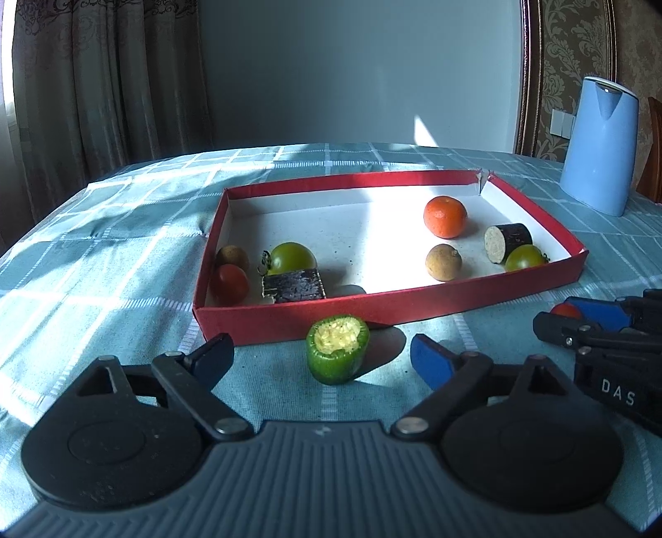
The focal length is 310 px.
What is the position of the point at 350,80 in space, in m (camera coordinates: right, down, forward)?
(0.103, -0.667, 0.988)

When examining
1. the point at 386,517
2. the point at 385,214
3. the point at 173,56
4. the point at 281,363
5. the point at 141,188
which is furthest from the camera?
the point at 173,56

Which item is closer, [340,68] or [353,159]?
[353,159]

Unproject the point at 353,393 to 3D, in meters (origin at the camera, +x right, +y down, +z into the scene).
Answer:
(0.017, 0.071, 0.155)

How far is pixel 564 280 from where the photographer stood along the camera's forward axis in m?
0.208

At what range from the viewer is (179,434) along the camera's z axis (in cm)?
5.3

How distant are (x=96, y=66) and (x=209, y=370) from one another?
96.1 centimetres

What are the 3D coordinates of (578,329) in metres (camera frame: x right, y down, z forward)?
(0.141, 0.037, 0.124)

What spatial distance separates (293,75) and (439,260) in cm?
109.6

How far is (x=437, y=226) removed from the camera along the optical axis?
0.271m

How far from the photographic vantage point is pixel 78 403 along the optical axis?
0.175ft

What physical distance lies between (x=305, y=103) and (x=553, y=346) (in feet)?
3.783

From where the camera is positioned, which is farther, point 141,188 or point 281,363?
point 141,188

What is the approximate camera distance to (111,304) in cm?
21.1

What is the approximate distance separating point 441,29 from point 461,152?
617mm

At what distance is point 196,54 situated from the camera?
100.7cm

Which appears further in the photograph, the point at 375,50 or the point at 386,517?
the point at 375,50

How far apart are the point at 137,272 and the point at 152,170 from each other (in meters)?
0.390

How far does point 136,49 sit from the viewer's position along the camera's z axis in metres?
0.683

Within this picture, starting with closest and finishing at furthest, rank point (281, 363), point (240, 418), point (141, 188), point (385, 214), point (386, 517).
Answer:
1. point (386, 517)
2. point (240, 418)
3. point (281, 363)
4. point (385, 214)
5. point (141, 188)

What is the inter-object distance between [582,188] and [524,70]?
61.5 cm

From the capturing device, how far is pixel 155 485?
0.038 m

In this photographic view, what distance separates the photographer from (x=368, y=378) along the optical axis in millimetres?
163
